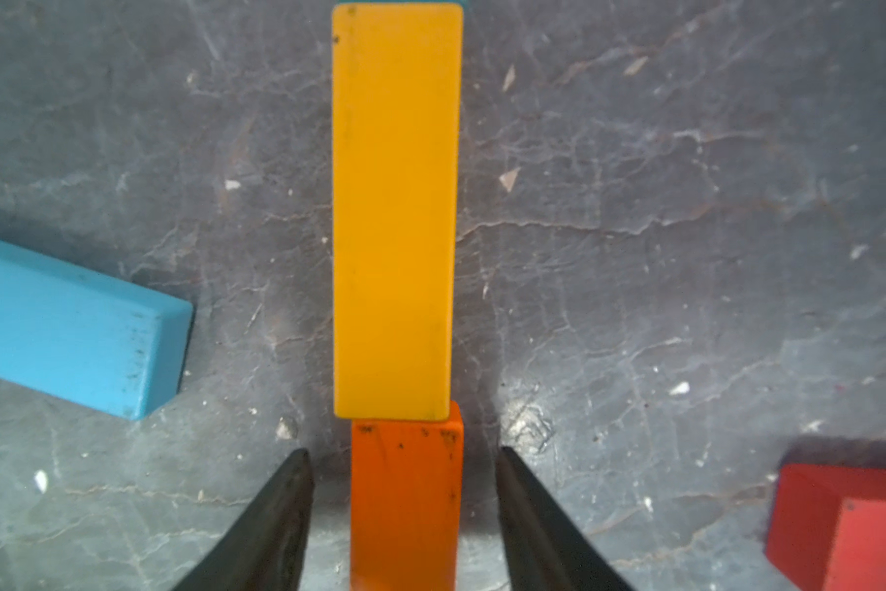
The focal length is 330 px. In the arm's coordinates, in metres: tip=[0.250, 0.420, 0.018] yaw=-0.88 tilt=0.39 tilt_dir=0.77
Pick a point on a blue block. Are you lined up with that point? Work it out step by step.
Blue block: pixel (58, 328)
Where the gripper would land: (407, 475)
Gap right in the image ≈ -0.090 m
Gap up in the image ≈ 0.040 m
Image right, in the arm's axes = (cos(yaw), sin(yaw)) = (cos(-0.88), sin(-0.88)) = (0.637, -0.771)
Image up, in the arm's axes = (-sin(yaw), cos(yaw)) = (0.771, 0.637)
Move = gap right × image right + gap up × image up = -0.090 × (0.637, -0.771) + 0.040 × (0.771, 0.637) = (-0.026, 0.095) m
Goal = tip + move = (0.250, 0.420) + (-0.026, 0.095) = (0.224, 0.515) m
Distance to move = √((-0.026)² + 0.095²) = 0.098 m
Lined up (within 0.02 m)? 0.098 ≥ 0.02, so no
